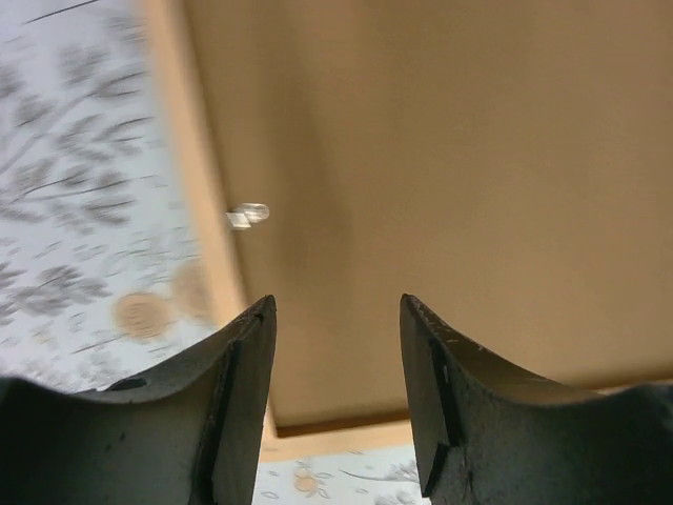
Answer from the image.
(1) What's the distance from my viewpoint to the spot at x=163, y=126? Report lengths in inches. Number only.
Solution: 7.4
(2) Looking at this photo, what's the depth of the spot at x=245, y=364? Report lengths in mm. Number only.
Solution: 100
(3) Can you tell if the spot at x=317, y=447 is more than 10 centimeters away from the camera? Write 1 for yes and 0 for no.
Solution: 1
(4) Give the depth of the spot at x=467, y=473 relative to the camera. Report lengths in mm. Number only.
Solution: 71
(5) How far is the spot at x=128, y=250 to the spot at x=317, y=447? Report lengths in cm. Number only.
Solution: 15.6
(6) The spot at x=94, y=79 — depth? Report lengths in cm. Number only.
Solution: 18.0
